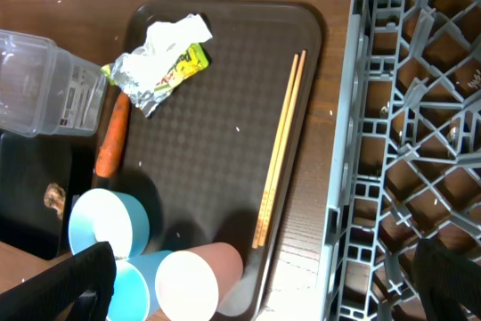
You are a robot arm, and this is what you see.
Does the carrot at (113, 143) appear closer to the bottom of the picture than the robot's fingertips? no
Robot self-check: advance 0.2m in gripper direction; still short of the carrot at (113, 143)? yes
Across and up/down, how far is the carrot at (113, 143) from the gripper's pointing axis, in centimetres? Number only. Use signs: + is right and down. [-22.6, 8.3]
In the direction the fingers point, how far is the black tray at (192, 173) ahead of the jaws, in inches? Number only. 11.0
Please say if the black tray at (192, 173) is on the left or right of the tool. left
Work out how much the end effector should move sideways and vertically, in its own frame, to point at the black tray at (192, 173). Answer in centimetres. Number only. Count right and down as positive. [-10.2, 11.1]
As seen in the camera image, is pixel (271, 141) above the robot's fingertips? yes
